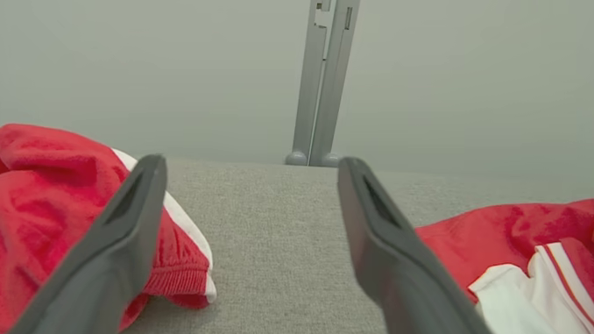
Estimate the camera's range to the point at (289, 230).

Roughly 0.354 m

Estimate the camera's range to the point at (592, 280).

Roughly 0.325 m

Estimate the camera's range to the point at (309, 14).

Roughly 0.682 m

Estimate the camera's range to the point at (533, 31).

Roughly 0.734 m

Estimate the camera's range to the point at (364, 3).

Roughly 0.682 m

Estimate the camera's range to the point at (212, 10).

Roughly 0.660 m

